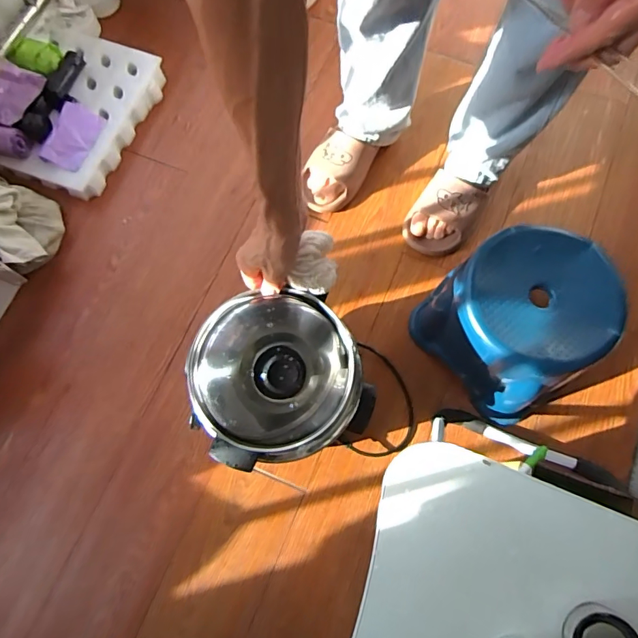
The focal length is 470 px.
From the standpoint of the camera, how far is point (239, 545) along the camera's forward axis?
707 millimetres

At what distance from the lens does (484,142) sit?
2.564 feet

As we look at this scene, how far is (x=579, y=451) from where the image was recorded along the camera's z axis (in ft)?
2.413

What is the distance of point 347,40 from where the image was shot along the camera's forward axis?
669 mm

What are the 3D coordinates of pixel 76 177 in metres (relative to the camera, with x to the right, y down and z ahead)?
(-0.459, -0.267, 0.881)

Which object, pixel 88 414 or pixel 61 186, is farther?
pixel 61 186

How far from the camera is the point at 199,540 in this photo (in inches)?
27.94

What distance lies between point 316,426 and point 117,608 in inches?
16.65

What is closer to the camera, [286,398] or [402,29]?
[286,398]

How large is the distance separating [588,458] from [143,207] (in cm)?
89.4

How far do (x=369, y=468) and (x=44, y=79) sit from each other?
36.70 inches

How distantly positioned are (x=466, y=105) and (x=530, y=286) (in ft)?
1.094

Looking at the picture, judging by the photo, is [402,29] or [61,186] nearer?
[402,29]

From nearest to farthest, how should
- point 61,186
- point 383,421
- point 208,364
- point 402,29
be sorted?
point 208,364
point 402,29
point 383,421
point 61,186

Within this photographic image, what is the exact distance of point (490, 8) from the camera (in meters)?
1.031

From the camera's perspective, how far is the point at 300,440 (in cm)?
56.9

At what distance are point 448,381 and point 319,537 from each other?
32.0 centimetres

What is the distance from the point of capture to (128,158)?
3.069 feet

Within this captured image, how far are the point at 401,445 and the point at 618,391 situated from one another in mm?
365

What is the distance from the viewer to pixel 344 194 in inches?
34.23

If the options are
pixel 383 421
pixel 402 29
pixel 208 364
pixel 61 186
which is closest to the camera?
pixel 208 364

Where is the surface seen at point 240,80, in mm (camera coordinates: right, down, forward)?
(-62, -187, 364)

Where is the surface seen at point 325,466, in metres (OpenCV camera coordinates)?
(0.011, 0.236, 0.748)
